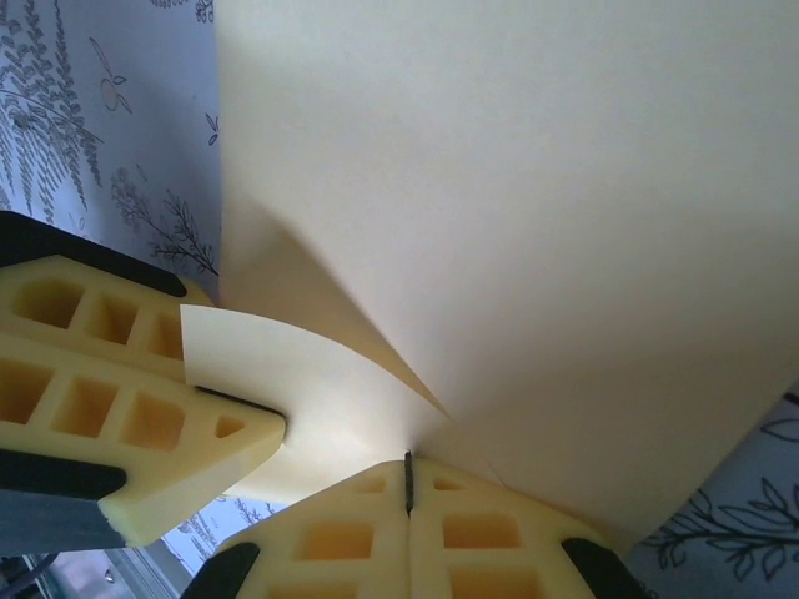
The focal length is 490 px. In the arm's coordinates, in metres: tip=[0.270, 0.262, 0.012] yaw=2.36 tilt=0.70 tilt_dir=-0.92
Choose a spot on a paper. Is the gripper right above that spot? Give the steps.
Paper: at (544, 190)
Spot straight below the gripper: (413, 480)
Error right in the picture ~ 0.021 m
Error up in the picture ~ 0.056 m
Picture right, in the arm's axes = (cos(yaw), sin(yaw)) = (cos(2.36), sin(2.36)) = (-0.710, 0.704)
Picture up, in the arm's axes = (-sin(yaw), cos(yaw)) = (-0.704, -0.710)
Move = error right * picture right + error up * picture up = 0.021 * (-0.710, 0.704) + 0.056 * (-0.704, -0.710) = (-0.054, -0.025) m
Target = tip + move = (0.270, 0.262) + (-0.054, -0.025) = (0.216, 0.237) m
Distance to move = sqrt((-0.054)**2 + (-0.025)**2) = 0.060 m
Lined up (within 0.02 m)? 0.060 >= 0.02, so no
